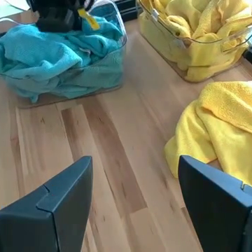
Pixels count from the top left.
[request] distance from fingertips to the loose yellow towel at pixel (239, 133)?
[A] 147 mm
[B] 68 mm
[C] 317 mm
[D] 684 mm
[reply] C
